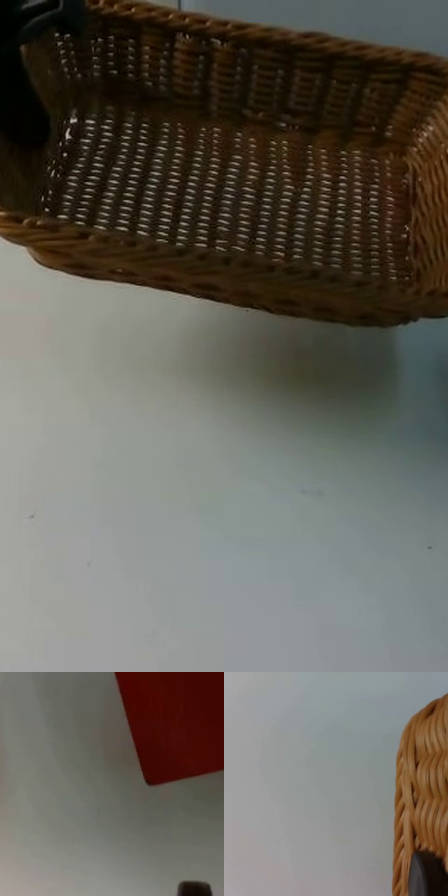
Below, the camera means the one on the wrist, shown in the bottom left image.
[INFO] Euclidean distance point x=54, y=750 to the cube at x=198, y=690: 0.092 m
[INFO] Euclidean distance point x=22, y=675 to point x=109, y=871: 0.095 m
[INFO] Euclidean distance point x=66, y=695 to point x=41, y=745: 0.025 m
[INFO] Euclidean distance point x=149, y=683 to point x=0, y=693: 0.094 m
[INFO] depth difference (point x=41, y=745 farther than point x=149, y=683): 0.071 m
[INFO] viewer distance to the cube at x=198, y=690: 0.178 m
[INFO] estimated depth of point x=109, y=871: 0.256 m
